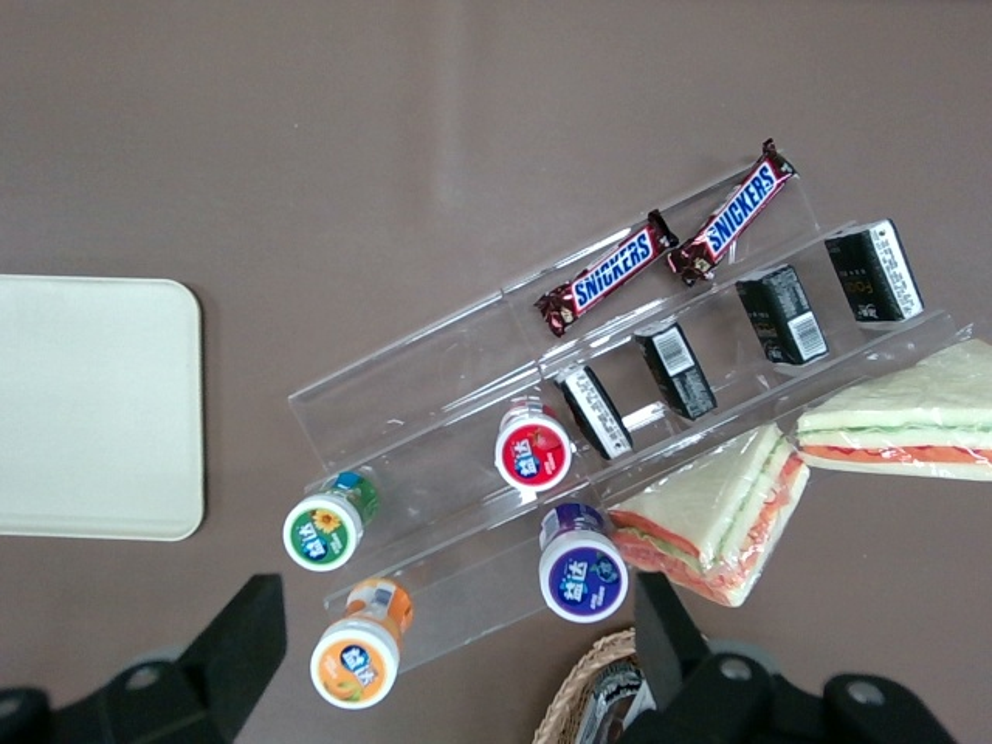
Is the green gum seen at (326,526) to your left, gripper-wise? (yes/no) Yes.
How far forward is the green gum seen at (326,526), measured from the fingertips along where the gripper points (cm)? 27.2 centimeters.
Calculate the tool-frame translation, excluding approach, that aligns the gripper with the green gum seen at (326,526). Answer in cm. Left 12.1 centimeters and down 9.5 centimeters.
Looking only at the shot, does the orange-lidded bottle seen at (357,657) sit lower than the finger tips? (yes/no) Yes.
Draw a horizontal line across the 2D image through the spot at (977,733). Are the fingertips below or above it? Above.
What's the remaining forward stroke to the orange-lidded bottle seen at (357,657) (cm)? 20.3 centimeters.
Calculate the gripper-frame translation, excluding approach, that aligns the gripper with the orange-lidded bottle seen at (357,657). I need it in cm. Left 8.4 centimeters and down 15.5 centimeters.
